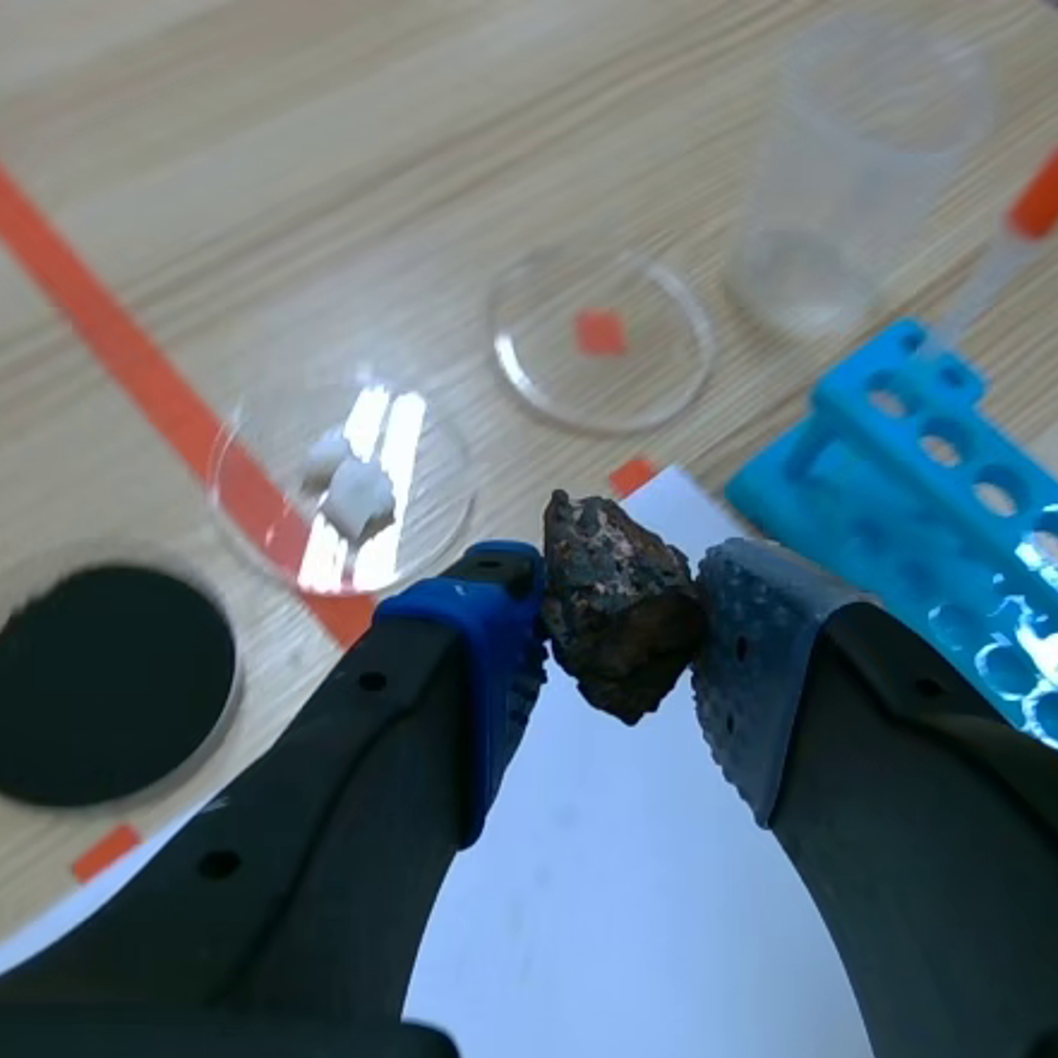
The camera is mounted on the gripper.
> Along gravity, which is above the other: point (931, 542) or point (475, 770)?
point (475, 770)
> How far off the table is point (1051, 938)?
about 21.3 cm
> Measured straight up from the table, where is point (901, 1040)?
about 18.3 cm
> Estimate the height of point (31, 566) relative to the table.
about 0.0 cm
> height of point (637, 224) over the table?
about 0.0 cm
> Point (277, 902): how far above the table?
about 21.1 cm
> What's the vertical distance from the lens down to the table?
about 28.9 cm
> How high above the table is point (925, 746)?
about 20.5 cm
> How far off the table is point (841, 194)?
about 6.9 cm
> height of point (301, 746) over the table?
about 19.9 cm
